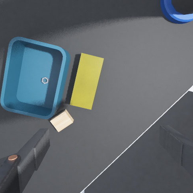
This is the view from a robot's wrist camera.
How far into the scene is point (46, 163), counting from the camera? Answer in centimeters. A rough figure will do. It's roughly 39 centimeters from the lens.
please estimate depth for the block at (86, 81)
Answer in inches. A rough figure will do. Close to 13 inches.
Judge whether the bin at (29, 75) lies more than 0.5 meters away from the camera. no
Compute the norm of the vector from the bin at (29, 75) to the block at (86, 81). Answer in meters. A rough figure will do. ~0.12 meters
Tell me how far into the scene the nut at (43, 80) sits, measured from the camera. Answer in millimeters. Its depth is about 348 millimeters.
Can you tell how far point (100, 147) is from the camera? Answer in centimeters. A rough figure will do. Its depth is about 39 centimeters.
